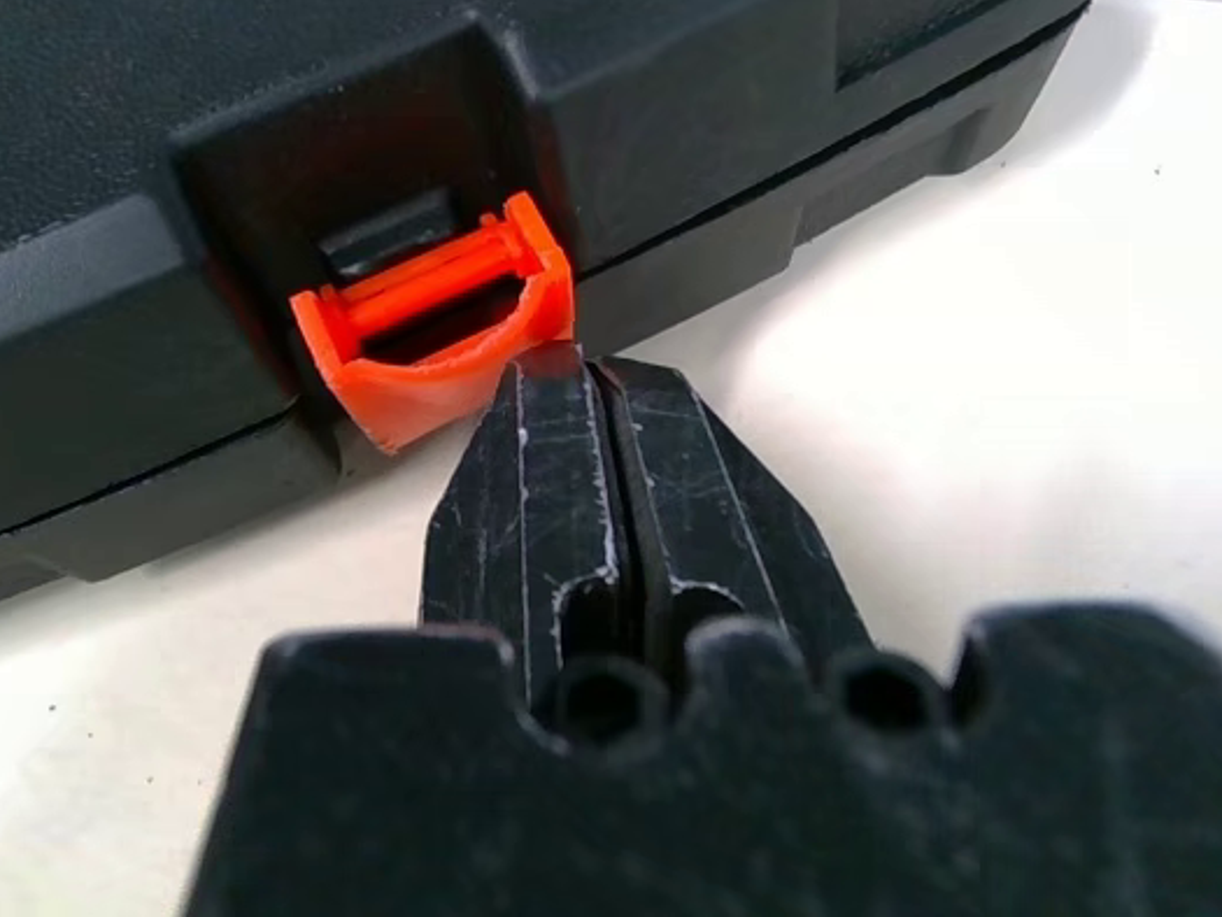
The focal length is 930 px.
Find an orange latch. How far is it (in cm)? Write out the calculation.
Location: (396, 399)
Endpoints: (325, 382), (567, 262)
Apparent size = √((567 − 325)² + (382 − 262)²) = 270 px
Physical size ≈ 2.8 cm
Distance = focal length × physical size / apparent size = 930 × 2.8 / 270 = 9.6 cm
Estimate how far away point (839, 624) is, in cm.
6.2
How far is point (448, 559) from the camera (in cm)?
6.9
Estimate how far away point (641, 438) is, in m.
0.079
